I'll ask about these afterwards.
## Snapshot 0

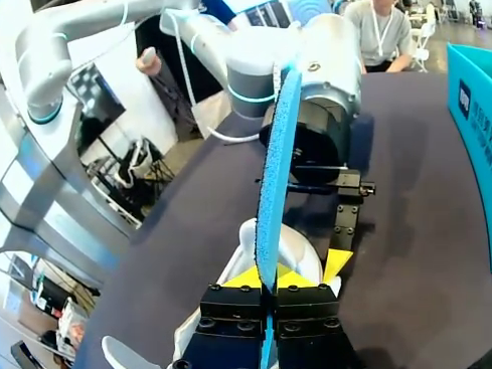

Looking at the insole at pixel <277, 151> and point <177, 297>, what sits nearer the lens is the insole at pixel <277, 151>.
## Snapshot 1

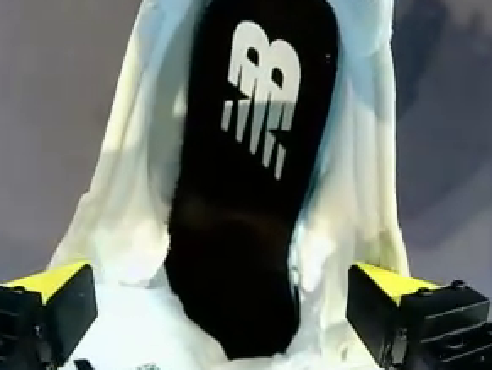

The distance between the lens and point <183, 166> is 0.153 m.
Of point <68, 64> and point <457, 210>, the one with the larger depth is point <457, 210>.
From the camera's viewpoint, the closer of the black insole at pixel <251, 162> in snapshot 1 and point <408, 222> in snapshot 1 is the black insole at pixel <251, 162> in snapshot 1.
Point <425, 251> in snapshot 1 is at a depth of 0.218 m.
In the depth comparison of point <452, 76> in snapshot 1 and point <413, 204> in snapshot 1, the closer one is point <452, 76> in snapshot 1.
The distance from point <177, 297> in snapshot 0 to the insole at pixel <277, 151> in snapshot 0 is 0.295 m.
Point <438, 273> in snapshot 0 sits 0.135 m from the camera.
